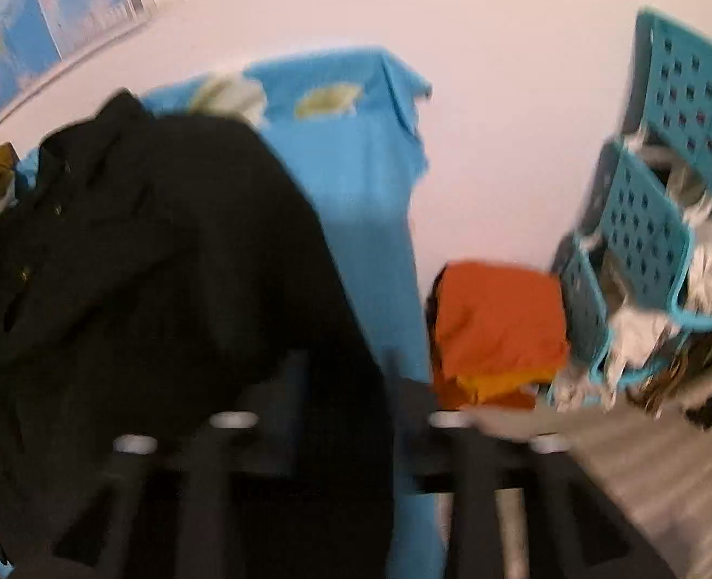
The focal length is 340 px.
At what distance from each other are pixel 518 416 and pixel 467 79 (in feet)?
2.30

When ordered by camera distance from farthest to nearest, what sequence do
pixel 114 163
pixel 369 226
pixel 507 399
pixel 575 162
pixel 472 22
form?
pixel 507 399
pixel 575 162
pixel 472 22
pixel 114 163
pixel 369 226

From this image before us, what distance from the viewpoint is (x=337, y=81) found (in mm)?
311

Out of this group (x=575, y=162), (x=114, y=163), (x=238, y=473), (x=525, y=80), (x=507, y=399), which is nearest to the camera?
(x=238, y=473)

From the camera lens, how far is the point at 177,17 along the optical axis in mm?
229

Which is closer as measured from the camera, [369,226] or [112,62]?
[369,226]

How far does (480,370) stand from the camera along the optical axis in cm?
55.1

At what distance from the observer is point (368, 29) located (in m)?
0.28

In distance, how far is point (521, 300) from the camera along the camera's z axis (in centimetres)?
56.9

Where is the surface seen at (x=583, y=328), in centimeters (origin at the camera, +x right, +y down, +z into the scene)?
(40.8, 7.5, 49.7)

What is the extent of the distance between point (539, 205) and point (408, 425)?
537 mm

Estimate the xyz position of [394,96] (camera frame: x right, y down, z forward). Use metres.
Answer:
(0.043, -0.204, 0.313)

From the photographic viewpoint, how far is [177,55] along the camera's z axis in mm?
266

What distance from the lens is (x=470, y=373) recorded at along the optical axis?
558 mm

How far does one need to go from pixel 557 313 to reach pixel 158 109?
71.4 cm

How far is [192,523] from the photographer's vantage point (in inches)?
1.65

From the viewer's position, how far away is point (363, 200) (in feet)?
0.63

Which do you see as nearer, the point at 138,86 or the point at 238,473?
the point at 238,473

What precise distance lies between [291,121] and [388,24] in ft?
0.53

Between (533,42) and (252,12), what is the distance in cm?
33.1

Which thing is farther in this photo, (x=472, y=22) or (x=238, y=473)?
(x=472, y=22)

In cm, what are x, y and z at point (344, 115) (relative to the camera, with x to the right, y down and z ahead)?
(-0.9, -14.6, 25.6)

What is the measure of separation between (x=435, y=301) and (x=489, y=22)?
1.669ft
